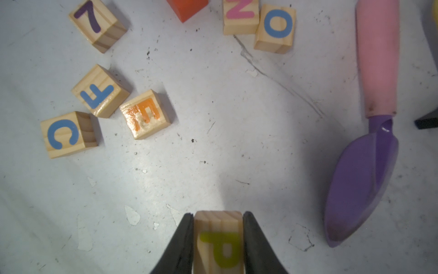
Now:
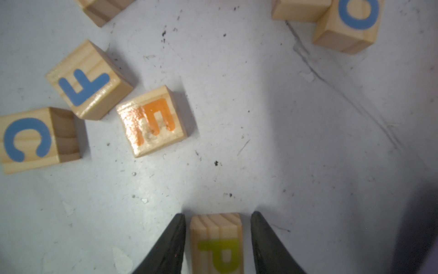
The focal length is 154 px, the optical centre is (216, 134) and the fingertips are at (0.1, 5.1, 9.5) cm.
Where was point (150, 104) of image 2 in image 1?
[142, 102]
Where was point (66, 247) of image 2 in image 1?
[93, 209]
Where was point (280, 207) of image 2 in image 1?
[241, 167]
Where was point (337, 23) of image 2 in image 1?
[264, 35]
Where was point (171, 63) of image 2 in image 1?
[155, 73]
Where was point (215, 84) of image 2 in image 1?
[187, 85]
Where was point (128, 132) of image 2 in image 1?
[128, 123]
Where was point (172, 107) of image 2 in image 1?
[156, 103]
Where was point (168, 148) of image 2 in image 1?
[158, 133]
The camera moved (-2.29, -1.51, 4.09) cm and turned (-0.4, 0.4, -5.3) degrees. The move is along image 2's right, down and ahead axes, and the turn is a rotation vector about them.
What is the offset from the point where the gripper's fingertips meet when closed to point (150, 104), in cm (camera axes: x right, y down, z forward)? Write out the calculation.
Same point in image 1: (142, 102)
Lens distortion: small, but non-square pixels can throw off triangulation
Depth: about 8.5 cm
Right of the camera = (x - centre x) * depth / focal length = (150 - 216) * 8.5 / 154 = -3.6 cm
Down from the camera = (y - centre y) * depth / focal length = (104 - 134) * 8.5 / 154 = -1.7 cm
From the fingertips = (right, down, depth) - fingertips = (-3.6, -1.7, 8.5) - (0.1, 5.1, 9.5) = (-3.7, -6.8, -1.0) cm
Would the fingertips close on that exact spot? no
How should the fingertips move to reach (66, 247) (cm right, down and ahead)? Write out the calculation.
Same point in image 1: (93, 209)
Lens distortion: small
With the camera's turn undone = (93, 209) rotated by (0.4, -0.4, 5.3) degrees = (85, 196)
Disparity in y = 196 - 247 = -51 px
Pixels from centre = 196 - 134 = 62 px
Depth = (focal length * move down - pixels from centre * move ahead) / disparity = (154 * (-1.51) - 62 * 4.09) / (-51) = (-232.54 - 253.58) / (-51) = -486.12 / (-51) = 9.5 cm
Right of the camera: about -9.3 cm
Down from the camera: about 6.6 cm
From the fingertips = (right, down, depth) - fingertips = (-9.3, 6.6, 9.5) - (0.1, 5.1, 9.5) = (-9.4, 1.5, 0.0) cm
Would the fingertips close on that exact spot? no
